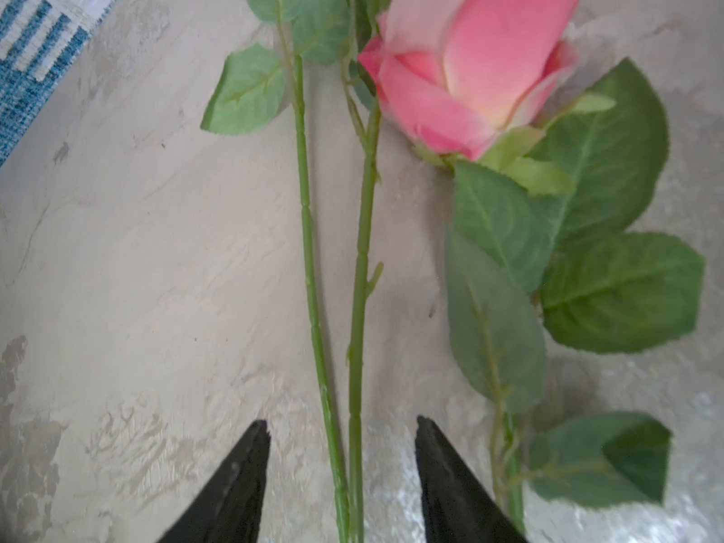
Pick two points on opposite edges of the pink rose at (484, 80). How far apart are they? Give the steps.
True size ≈ 6.0 cm
Edges: (373, 80), (561, 80)
Apparent size = 561 - 373 = 188 px
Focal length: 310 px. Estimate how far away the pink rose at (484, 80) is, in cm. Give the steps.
Depth = focal length · true size / apparent size = 310 · 6.0 / 188 = 9.9 cm
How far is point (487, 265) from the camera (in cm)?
10.1
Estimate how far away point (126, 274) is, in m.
0.213
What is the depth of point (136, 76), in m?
0.239
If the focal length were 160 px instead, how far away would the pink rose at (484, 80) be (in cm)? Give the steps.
Depth = focal length · true size / apparent size = 160 · 6.0 / 188 = 5.1 cm
